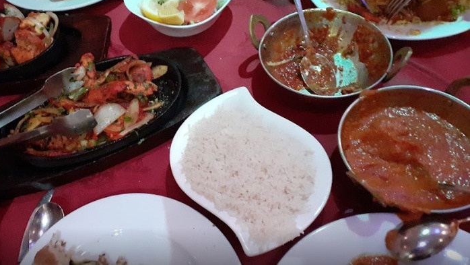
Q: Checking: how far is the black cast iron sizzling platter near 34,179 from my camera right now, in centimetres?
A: ~56.0 centimetres
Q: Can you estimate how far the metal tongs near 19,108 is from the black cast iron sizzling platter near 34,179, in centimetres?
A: ~9.2 centimetres
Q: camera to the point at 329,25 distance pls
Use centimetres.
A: ~63.9 centimetres
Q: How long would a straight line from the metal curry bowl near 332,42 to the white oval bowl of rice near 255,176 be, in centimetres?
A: ~21.7 centimetres
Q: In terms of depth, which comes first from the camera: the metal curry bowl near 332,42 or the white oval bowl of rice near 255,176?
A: The white oval bowl of rice
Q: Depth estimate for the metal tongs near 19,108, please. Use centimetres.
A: ~60.0 centimetres
